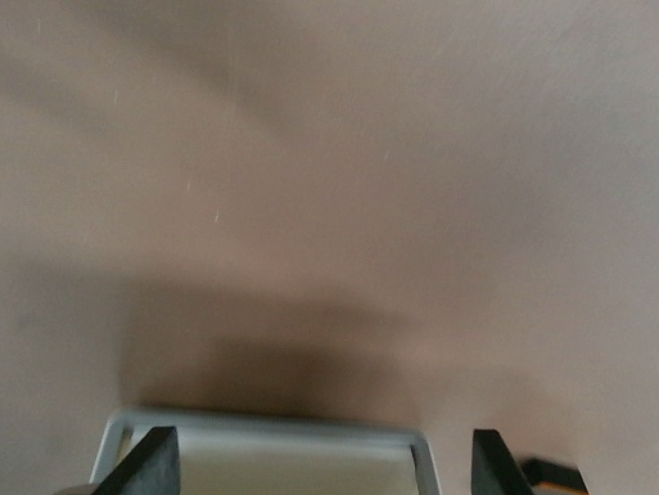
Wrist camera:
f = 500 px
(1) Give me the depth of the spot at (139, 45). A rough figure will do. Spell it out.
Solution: two hundred forty-seven millimetres
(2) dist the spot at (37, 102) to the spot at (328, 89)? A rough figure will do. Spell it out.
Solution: one hundred forty-eight millimetres
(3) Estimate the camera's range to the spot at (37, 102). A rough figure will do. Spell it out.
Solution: two hundred sixty-four millimetres
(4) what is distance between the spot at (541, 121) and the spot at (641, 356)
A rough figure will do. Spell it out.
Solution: two hundred sixty-one millimetres
